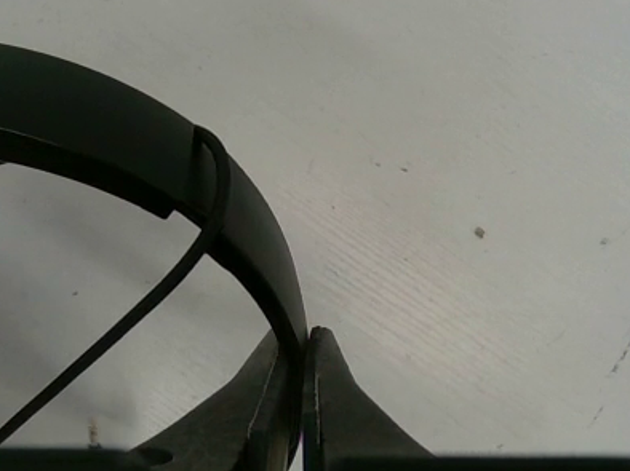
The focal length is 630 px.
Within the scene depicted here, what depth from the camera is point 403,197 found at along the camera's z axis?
1.163ft

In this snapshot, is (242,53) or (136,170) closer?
(136,170)

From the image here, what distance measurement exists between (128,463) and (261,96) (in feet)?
1.089

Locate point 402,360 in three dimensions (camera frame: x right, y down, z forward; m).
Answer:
(0.050, 0.071, 0.352)

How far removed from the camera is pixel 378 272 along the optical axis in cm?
35.3

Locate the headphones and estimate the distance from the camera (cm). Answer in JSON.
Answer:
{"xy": [56, 96], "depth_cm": 9.5}

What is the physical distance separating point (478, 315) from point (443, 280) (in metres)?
0.029

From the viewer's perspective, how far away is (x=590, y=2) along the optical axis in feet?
1.180

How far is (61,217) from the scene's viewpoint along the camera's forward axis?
0.349 m

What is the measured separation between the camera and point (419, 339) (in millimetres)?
353

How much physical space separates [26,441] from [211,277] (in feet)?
0.458

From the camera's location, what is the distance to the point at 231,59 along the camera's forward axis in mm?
354

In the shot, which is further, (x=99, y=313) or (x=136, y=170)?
(x=99, y=313)

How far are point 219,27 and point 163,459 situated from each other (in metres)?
0.317

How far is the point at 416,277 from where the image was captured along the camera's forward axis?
0.354 m

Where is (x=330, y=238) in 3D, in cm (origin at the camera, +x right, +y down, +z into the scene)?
(0.9, 0.2, 35.3)

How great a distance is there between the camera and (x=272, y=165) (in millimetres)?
353
